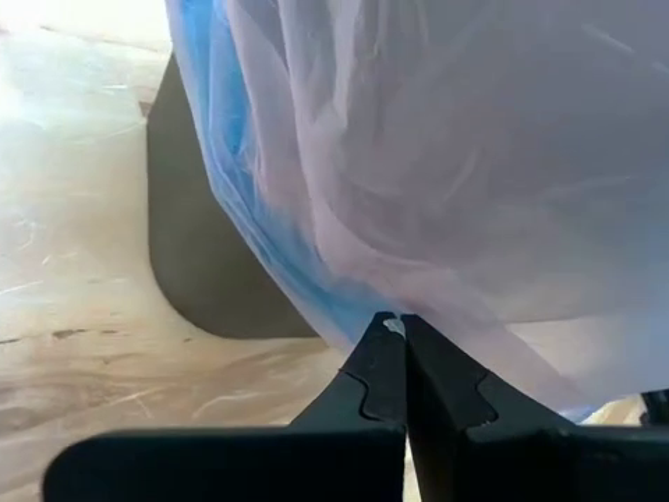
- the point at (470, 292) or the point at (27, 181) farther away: The point at (27, 181)
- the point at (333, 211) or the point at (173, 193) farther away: The point at (173, 193)
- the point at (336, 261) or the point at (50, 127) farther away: The point at (50, 127)
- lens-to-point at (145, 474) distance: 1.4 inches
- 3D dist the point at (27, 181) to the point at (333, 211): 6.2 inches
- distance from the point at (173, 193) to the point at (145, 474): 7.6 inches
